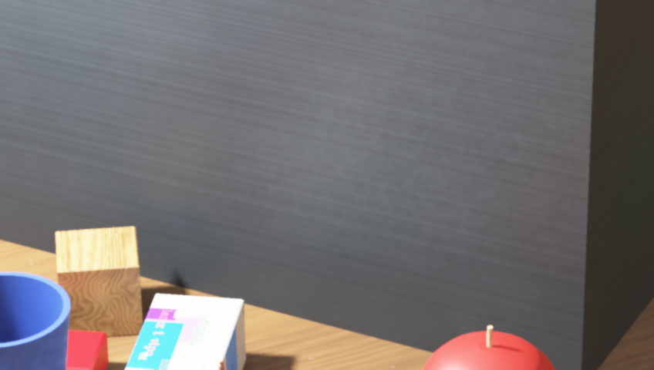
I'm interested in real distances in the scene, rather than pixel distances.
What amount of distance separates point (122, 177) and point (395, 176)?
0.163m

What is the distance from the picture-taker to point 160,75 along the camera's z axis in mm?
1274

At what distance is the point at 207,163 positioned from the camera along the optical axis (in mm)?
1284

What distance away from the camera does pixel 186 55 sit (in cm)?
126.0

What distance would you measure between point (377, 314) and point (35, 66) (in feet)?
0.724

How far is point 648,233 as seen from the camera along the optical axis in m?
1.281

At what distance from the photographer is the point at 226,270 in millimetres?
1310

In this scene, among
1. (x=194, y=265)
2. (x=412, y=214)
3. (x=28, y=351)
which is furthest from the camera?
(x=194, y=265)

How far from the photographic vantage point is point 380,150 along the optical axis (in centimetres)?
123.0

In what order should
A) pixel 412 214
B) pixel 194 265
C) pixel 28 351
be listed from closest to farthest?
pixel 28 351 < pixel 412 214 < pixel 194 265

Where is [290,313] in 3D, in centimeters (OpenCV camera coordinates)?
(-1.9, 6.6, 130.2)

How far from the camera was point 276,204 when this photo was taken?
127.5 centimetres

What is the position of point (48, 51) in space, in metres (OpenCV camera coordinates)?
(-0.144, -0.069, 1.302)

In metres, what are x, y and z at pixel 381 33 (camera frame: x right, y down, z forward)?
(0.026, -0.072, 1.199)

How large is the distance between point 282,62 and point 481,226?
126mm

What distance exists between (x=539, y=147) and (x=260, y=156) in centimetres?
15.6

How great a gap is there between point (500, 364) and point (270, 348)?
0.558ft

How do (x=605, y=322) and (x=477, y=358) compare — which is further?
(x=605, y=322)

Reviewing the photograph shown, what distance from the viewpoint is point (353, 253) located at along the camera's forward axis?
1.266 m

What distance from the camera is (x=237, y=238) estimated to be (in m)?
1.297

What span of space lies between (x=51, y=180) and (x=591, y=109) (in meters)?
0.323
